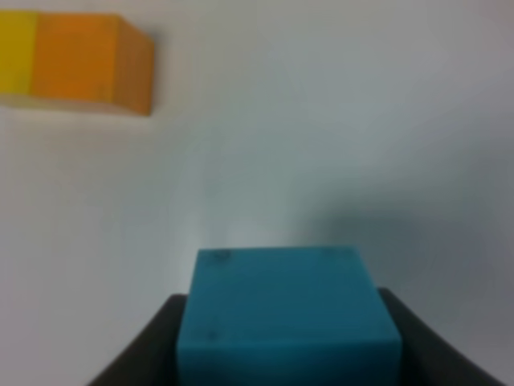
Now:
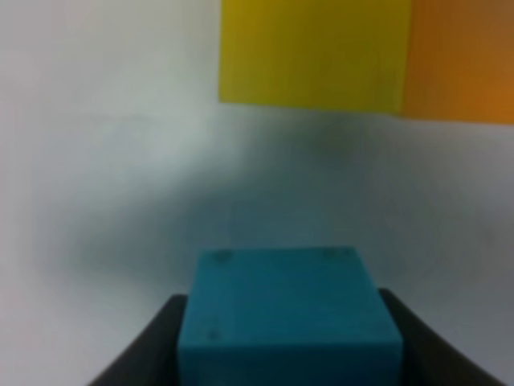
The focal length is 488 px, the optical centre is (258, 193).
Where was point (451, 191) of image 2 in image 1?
[122, 149]
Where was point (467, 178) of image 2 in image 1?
[131, 141]
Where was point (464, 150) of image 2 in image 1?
[129, 125]
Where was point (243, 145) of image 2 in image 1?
[14, 120]
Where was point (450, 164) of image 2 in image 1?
[122, 133]
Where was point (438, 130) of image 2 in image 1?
[115, 113]
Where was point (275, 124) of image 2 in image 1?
[30, 108]
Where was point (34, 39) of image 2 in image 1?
out of view
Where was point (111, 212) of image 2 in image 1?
out of view
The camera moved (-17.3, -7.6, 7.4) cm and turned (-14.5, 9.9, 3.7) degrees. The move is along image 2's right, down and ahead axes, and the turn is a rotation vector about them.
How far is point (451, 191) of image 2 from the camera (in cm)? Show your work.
In image 1: (122, 149)
Lens distortion: small
Without the rotation = (122, 149) rotated by (14.5, -9.9, -3.7) degrees = (7, 24)
Shift in x = 7 − 451 = -444 px
Pixels from centre = 7 − 258 = -251 px
Depth = (focal length × move right − pixels from centre × move ahead) / shift = (488 × (-17.3) − (-251) × 7.4) / (-444) = (-8442.4 − (-1857.4)) / (-444) = -6585 / (-444) = 14.8 cm
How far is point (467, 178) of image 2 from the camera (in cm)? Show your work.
In image 1: (131, 141)
Lens distortion: small
Without the rotation = (131, 141) rotated by (14.5, -9.9, -3.7) degrees = (16, 14)
Shift in x = 16 − 467 = -451 px
Pixels from centre = 16 − 258 = -242 px
Depth = (focal length × move right − pixels from centre × move ahead) / shift = (488 × (-17.3) − (-242) × 7.4) / (-451) = (-8442.4 − (-1790.8)) / (-451) = -6651.6 / (-451) = 14.7 cm
